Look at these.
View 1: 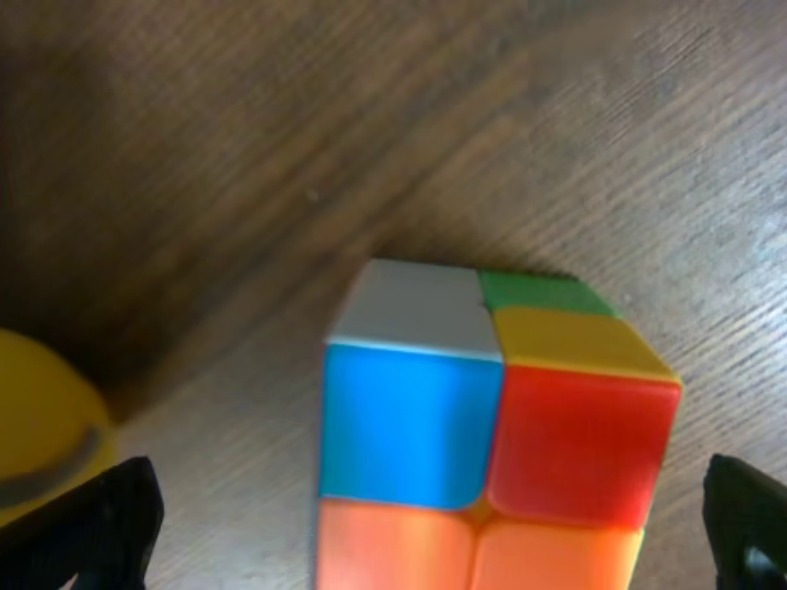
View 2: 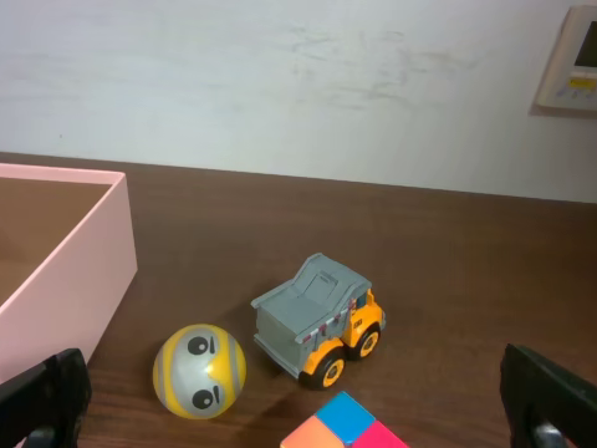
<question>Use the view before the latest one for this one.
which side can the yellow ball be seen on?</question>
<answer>Left</answer>
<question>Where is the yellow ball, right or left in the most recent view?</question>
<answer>Left</answer>
